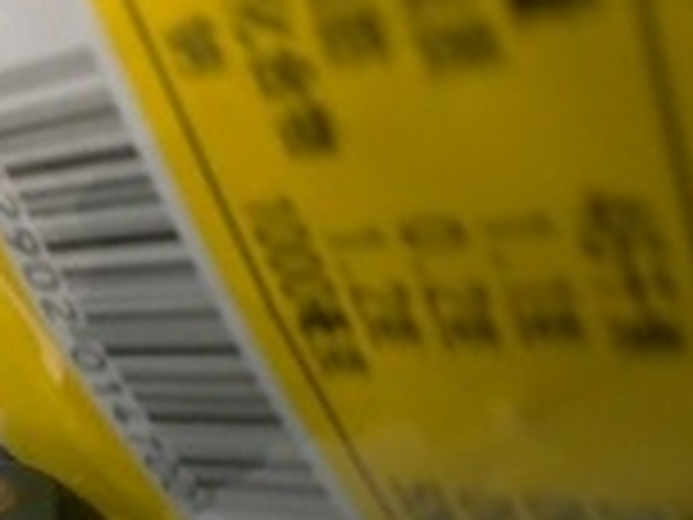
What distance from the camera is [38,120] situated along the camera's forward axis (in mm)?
49

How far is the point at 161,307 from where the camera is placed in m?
0.053

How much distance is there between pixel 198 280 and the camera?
51 mm

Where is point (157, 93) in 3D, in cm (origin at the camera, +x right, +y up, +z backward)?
(-0.9, 0.8, -4.9)

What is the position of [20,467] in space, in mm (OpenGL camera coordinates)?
(-26, -16, -75)

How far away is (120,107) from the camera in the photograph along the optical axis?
4.7 centimetres

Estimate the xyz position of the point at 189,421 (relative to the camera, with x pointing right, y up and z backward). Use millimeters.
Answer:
(-9, -10, -58)

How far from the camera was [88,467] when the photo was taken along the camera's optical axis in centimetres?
6.8

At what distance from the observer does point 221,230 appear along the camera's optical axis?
48mm

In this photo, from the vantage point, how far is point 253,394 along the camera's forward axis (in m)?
0.054

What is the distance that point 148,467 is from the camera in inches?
2.45

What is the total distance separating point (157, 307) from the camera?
53 millimetres
